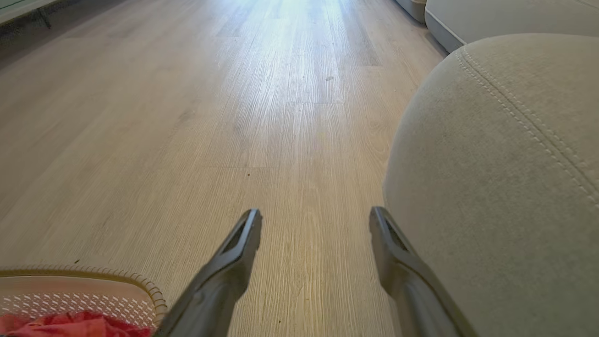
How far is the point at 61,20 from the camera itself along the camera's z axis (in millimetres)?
1593

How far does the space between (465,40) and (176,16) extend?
59.08 inches

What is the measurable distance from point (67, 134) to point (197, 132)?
1.188 feet

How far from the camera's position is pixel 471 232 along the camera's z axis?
0.198 meters

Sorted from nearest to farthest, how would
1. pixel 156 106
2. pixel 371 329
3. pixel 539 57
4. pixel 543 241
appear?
pixel 543 241 < pixel 539 57 < pixel 371 329 < pixel 156 106

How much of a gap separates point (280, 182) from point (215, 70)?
659mm

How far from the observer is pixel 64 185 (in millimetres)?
626

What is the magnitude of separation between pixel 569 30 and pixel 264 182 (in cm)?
73.0

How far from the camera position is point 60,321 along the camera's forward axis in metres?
0.322

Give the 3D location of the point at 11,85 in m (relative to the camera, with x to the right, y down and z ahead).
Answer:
(-1.051, -0.304, 0.997)

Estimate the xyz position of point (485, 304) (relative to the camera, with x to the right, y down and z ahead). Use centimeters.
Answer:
(12.7, 9.3, 17.7)

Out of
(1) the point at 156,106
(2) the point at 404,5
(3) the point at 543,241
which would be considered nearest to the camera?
(3) the point at 543,241

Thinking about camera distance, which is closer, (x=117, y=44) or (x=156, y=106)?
(x=156, y=106)

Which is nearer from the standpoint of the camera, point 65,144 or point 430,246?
point 430,246

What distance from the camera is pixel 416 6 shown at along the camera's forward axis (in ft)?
4.638

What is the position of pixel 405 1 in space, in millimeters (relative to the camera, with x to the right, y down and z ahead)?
(606, -955, 1523)

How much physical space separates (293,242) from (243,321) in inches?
6.02

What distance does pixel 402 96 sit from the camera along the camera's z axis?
2.933ft

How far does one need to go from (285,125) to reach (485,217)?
0.640 m

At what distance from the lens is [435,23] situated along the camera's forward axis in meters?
1.181

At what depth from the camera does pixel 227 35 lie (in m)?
1.337

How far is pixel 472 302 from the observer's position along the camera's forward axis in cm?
19.0

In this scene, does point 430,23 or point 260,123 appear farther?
point 430,23
